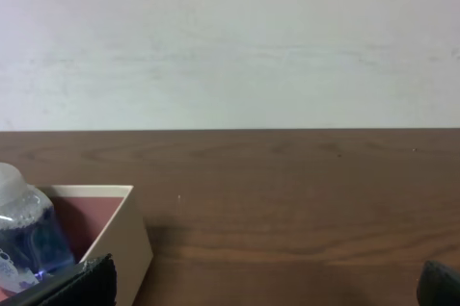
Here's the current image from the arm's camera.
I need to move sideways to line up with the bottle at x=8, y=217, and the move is 7.6 inches left.
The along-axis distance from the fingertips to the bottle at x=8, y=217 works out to 4.9 inches.
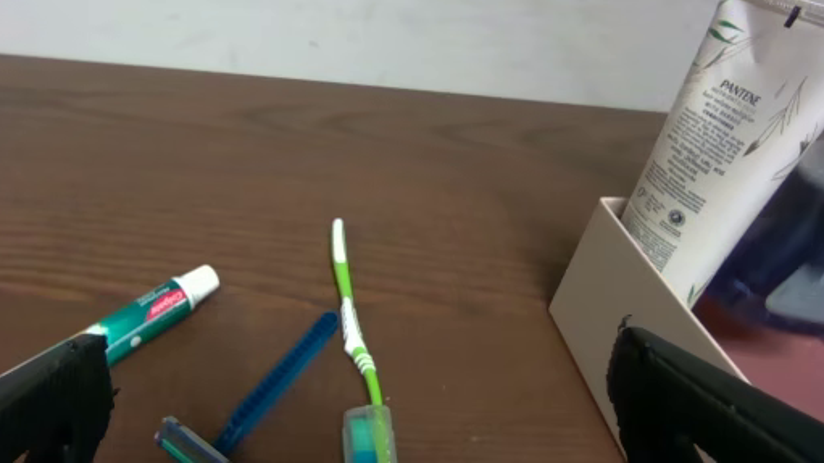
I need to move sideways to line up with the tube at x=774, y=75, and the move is 7.0 inches right.
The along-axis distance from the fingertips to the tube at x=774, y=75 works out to 5.6 inches.
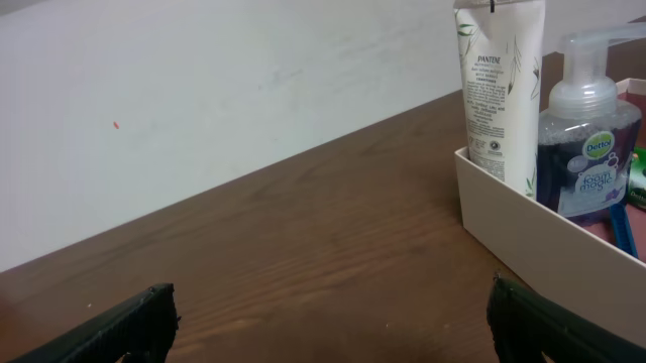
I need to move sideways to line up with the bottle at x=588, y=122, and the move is 7.9 inches right.
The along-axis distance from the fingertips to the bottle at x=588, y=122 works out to 6.7 inches.
